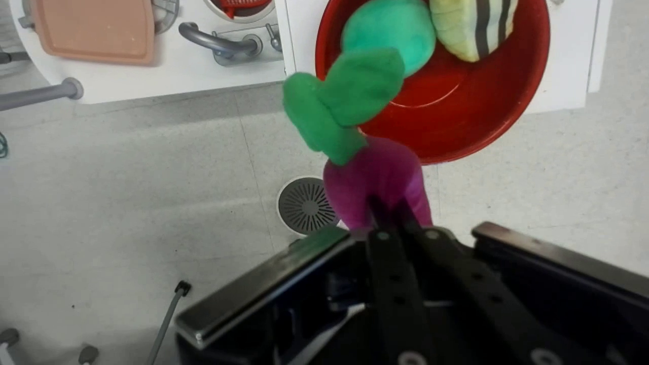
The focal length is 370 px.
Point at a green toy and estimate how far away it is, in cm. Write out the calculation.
Location: (363, 81)
Endpoints: (297, 128), (401, 84)
Span in the image = √((401 − 297)² + (128 − 84)²) = 113 px
Actual span ≈ 4.9 cm
Distance = focal length × actual span ÷ span in the image = 370 × 4.9 ÷ 113 = 16.0 cm
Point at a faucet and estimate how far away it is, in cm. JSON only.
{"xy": [226, 47], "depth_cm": 54.6}
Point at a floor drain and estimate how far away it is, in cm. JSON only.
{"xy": [305, 211], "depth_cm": 131.7}
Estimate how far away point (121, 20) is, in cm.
65.7
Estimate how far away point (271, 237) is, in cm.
136.6
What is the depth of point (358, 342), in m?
0.084
